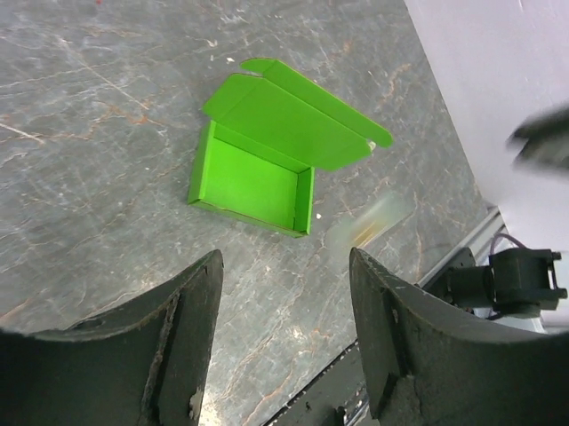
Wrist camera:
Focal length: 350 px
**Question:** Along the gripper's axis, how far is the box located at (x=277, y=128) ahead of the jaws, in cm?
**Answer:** 19 centimetres forward.

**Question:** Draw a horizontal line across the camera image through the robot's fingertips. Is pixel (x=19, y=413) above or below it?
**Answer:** Below.

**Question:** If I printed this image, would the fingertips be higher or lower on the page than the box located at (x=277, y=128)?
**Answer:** Lower.

